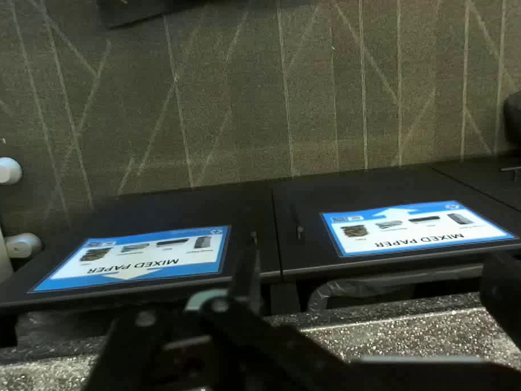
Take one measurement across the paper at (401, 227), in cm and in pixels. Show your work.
Physical span ≈ 27.4 cm
Edge pixels: (331, 235), (486, 219)
Span in the image = sqrt((486 - 331)^2 + (235 - 219)^2) = 156 px
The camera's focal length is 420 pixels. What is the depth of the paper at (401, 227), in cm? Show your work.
Depth = focal length * physical span / span in the image = 420 * 27.4 / 156 = 73.8 cm
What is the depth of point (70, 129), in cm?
117.2
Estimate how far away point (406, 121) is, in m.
1.23
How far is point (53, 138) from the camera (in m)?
1.18
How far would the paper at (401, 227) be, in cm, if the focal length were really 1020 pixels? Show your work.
Depth = focal length * physical span / span in the image = 1020 * 27.4 / 156 = 179.2 cm
